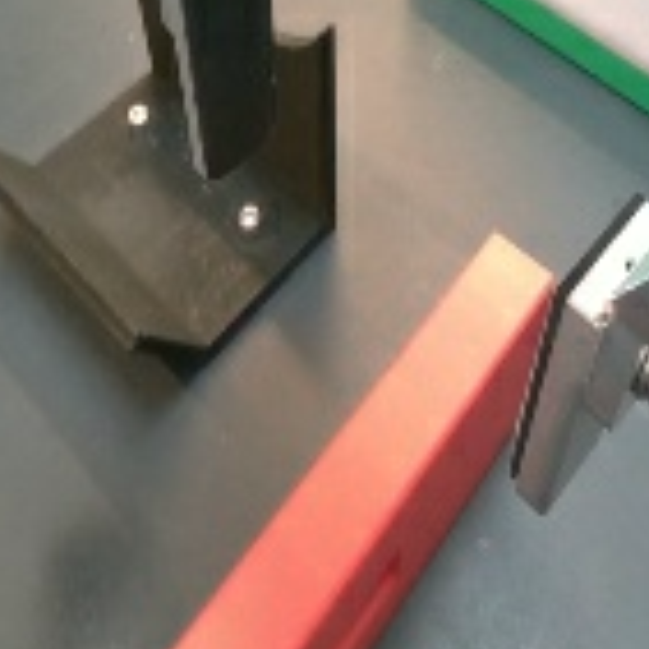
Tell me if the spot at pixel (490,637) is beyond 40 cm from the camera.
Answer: no
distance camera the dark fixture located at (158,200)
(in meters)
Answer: 0.324 m
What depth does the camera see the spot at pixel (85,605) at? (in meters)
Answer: 0.242 m
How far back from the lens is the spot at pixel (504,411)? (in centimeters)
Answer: 24.0 cm
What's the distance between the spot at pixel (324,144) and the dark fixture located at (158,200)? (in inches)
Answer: 3.1 in
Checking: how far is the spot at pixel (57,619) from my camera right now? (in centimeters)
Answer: 24.0 cm
